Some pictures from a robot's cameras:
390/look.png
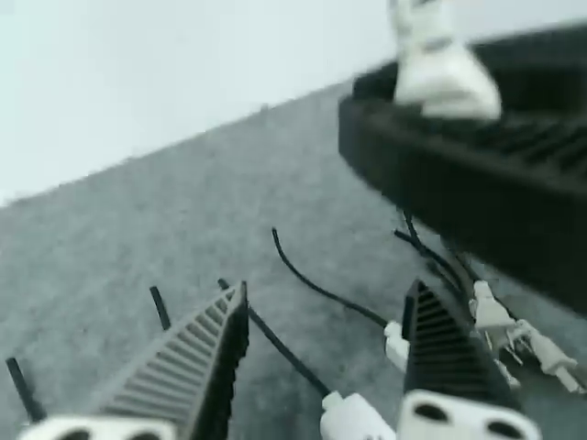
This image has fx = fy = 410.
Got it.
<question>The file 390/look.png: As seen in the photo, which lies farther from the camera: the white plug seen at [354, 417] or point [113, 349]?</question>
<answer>point [113, 349]</answer>
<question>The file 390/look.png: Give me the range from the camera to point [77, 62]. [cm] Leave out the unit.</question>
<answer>39.3</answer>
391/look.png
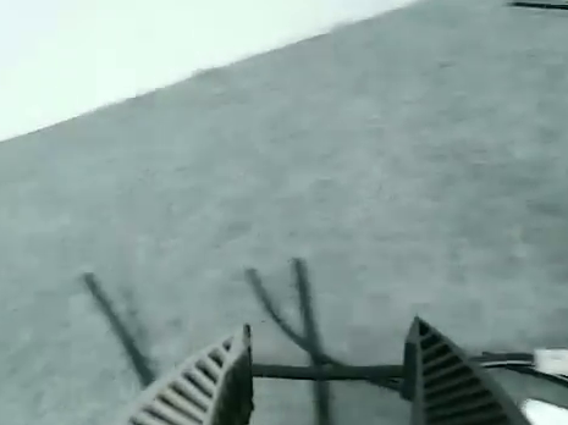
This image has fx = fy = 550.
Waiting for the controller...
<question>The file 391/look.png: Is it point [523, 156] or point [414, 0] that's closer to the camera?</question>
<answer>point [523, 156]</answer>
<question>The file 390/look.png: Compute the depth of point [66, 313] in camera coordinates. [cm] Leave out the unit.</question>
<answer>30.9</answer>
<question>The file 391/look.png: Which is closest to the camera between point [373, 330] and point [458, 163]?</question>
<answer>point [373, 330]</answer>
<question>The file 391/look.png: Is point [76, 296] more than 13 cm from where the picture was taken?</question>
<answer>yes</answer>
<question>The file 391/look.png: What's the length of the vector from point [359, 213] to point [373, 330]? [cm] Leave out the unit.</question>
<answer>7.9</answer>
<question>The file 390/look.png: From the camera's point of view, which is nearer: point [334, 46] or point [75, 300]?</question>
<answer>point [75, 300]</answer>
